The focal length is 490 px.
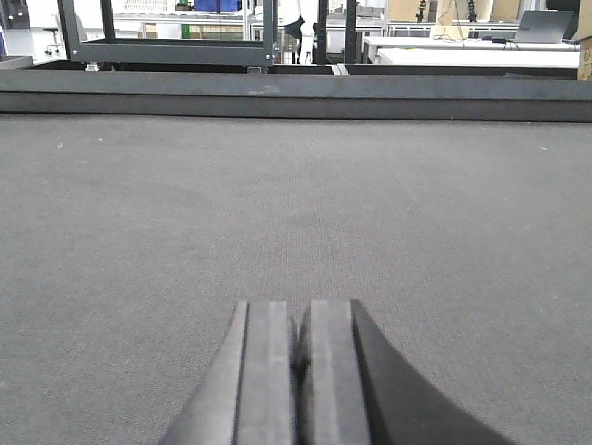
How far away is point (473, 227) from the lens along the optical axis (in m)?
0.53

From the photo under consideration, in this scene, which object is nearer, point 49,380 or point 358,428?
point 358,428

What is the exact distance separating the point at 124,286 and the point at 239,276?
0.10m

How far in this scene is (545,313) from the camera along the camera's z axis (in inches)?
15.31

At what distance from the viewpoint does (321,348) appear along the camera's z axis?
96 millimetres

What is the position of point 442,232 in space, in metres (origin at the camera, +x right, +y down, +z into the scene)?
(0.153, 0.011, 0.514)

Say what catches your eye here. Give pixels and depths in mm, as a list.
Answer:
- dark rail (295, 89): 913 mm

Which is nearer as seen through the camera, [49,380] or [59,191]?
[49,380]

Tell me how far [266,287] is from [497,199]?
33.7 cm

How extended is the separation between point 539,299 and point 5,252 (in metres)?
0.47

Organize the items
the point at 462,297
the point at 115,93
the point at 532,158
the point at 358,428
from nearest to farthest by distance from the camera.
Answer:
the point at 358,428, the point at 462,297, the point at 532,158, the point at 115,93

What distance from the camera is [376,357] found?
0.09m

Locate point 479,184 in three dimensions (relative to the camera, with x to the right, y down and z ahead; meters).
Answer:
(0.240, -0.050, 0.641)

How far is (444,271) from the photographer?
44.5 centimetres

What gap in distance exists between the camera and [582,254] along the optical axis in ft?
1.56

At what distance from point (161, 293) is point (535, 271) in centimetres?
32.9

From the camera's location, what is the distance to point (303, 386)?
0.09 meters

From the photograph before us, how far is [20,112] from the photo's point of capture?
0.95 metres
